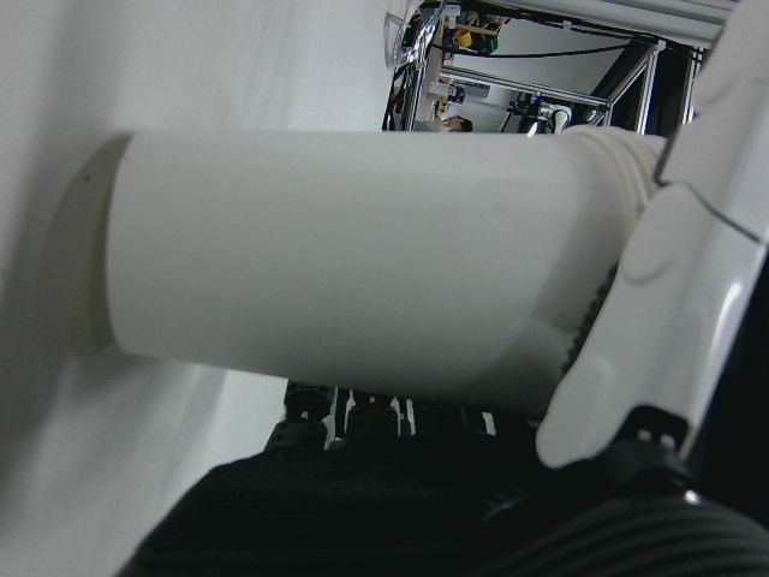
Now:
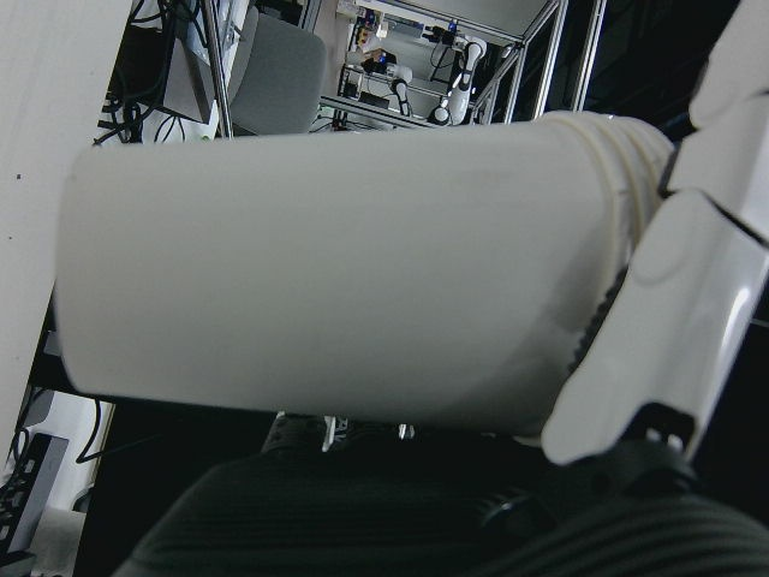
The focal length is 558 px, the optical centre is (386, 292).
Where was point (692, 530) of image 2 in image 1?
on the gripper
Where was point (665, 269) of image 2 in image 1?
moved
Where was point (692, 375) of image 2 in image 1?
moved
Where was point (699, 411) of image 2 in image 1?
on the gripper
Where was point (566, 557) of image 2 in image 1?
on the gripper
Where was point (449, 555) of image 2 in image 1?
on the gripper
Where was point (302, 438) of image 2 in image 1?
on the gripper
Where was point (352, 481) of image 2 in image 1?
on the gripper
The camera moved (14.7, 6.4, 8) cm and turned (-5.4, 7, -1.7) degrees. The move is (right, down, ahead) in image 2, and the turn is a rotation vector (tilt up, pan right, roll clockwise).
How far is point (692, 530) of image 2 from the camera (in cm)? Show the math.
Same point in image 1: it moves with the camera, so can't triangulate
Depth: about 6.6 cm
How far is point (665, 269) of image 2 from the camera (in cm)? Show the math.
Same point in image 1: it moved, so can't triangulate
Depth: about 7.8 cm
